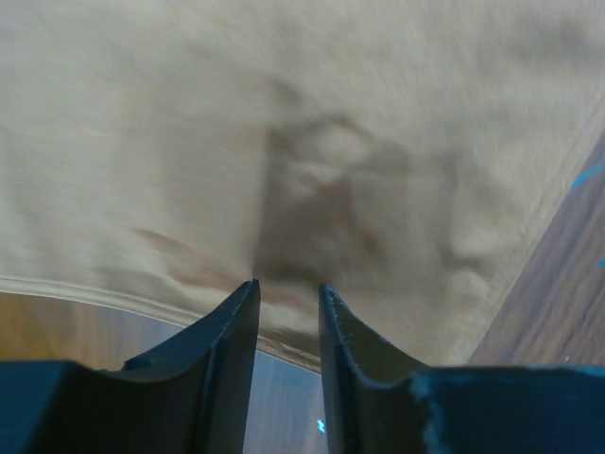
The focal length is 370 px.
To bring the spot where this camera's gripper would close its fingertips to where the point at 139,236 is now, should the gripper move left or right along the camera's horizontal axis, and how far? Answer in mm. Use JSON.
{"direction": "left", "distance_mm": 65}

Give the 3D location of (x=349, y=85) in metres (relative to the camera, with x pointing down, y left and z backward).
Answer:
(-0.052, -0.015, -0.131)

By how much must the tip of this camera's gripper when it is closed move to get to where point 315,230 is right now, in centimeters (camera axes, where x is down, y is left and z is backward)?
(-2.4, -1.1, -0.3)

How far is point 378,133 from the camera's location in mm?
136

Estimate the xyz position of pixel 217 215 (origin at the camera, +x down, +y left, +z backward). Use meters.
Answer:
(-0.006, 0.037, -0.151)

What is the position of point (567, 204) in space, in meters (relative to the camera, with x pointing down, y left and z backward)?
(-0.010, -0.100, -0.140)

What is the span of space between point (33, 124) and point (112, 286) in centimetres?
7.4

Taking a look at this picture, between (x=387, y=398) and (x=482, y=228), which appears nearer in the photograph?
(x=387, y=398)

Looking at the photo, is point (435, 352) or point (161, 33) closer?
point (161, 33)

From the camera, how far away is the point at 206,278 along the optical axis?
162 millimetres

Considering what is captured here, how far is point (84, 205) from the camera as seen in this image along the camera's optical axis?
15.5cm

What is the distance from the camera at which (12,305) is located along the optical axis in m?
0.176

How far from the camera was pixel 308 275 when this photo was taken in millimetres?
158

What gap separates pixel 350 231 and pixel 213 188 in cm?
5.8

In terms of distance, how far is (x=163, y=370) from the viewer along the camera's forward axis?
65 millimetres

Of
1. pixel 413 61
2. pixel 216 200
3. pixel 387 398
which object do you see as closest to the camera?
pixel 387 398

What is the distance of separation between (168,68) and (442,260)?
12.9cm

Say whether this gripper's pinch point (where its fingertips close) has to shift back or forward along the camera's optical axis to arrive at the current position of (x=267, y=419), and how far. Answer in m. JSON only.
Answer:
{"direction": "forward", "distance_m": 0.041}

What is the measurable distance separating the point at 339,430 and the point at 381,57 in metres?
0.116

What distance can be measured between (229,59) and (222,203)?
5.4cm

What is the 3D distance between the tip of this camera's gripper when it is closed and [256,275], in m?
0.019

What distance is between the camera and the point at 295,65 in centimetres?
13.0

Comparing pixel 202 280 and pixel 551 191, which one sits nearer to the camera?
pixel 551 191

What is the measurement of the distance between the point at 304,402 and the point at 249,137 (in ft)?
0.427

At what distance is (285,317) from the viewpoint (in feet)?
0.545

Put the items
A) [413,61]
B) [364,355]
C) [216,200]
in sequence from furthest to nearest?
[216,200] → [413,61] → [364,355]

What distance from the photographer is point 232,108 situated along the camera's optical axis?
13.7 centimetres
